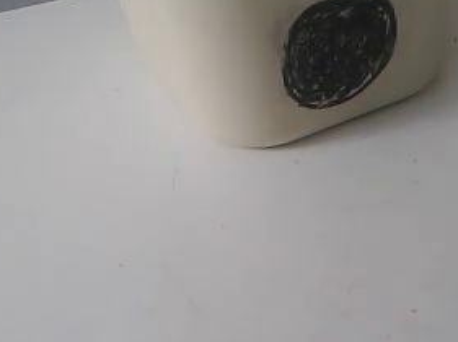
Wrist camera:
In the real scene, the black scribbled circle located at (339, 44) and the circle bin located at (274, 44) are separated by 3.8 cm, point to point.
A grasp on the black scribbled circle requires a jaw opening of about 6.8 cm.
